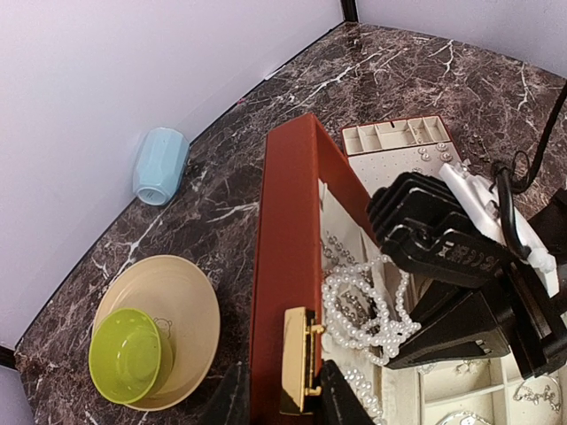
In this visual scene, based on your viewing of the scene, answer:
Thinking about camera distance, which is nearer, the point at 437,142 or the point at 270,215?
the point at 270,215

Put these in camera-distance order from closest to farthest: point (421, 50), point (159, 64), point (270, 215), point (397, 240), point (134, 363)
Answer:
1. point (397, 240)
2. point (270, 215)
3. point (134, 363)
4. point (159, 64)
5. point (421, 50)

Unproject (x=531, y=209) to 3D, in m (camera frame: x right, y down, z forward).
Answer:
(0.320, -0.005, 0.288)

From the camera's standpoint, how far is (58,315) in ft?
1.342

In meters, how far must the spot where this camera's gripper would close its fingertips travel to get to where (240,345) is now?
0.241

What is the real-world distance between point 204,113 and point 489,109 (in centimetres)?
52.2

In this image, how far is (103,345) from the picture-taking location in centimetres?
30.5

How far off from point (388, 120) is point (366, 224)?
0.818 ft

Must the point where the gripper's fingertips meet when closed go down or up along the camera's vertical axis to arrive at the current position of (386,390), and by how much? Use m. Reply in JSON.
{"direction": "down", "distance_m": 0.058}

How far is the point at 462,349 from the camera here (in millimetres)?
146

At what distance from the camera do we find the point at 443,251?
0.083 meters

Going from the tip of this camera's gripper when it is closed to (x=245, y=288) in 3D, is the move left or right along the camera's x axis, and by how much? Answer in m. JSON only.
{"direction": "left", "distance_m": 0.038}

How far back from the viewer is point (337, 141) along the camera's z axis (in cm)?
44.2

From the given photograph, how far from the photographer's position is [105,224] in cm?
50.3

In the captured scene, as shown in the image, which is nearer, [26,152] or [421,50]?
[26,152]

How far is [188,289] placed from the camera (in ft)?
1.167

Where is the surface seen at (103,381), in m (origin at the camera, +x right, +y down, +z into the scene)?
(-0.200, 0.193, 0.275)

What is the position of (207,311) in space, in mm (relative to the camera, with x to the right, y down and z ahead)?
(-78, 111, 329)

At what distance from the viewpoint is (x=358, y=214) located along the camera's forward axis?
0.216m

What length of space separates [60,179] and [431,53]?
0.742m

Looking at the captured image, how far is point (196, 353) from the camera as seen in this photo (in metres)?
0.309

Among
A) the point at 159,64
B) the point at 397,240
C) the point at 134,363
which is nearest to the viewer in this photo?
the point at 397,240

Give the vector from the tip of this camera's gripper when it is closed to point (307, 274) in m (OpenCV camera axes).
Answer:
(0.008, -0.034, 0.006)

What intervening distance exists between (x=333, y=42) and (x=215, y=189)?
46.7 cm

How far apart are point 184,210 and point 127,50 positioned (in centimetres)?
27.9

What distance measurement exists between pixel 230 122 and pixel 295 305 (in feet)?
1.660
